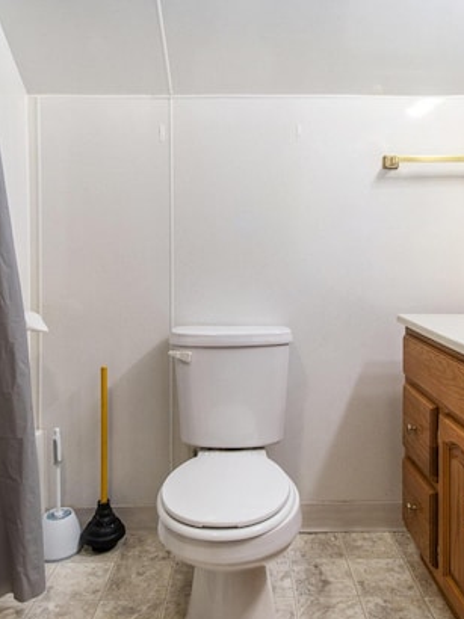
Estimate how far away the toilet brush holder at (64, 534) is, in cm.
156.2
